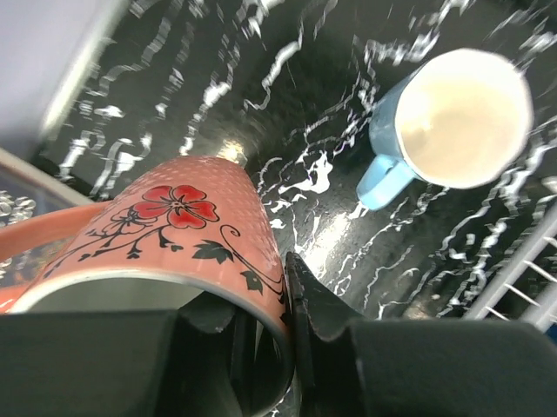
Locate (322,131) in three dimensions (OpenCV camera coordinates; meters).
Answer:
(0.040, -0.076, 0.320)

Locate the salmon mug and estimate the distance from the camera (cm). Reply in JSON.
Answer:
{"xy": [187, 226], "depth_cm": 8.6}

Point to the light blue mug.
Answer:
(457, 117)

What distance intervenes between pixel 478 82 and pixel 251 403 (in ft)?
0.700

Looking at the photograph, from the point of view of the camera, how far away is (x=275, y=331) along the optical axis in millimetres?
87

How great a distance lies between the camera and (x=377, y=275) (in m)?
0.344

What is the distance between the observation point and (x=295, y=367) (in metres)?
0.100

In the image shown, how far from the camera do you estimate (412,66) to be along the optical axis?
1.007ft

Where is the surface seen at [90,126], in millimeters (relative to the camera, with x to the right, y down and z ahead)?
(-183, -83, 325)

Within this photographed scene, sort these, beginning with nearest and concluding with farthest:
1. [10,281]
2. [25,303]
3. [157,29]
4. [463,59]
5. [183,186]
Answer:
1. [25,303]
2. [183,186]
3. [463,59]
4. [157,29]
5. [10,281]

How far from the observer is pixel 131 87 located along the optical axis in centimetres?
31.7

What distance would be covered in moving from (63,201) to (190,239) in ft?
0.955

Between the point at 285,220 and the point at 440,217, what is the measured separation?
15.3 cm

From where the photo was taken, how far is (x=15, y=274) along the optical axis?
1.087 ft

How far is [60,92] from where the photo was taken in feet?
1.053

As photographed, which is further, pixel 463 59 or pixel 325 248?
pixel 325 248

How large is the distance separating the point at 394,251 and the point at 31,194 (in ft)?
1.150

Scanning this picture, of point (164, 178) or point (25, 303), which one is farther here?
point (164, 178)

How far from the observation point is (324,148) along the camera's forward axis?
1.059 feet
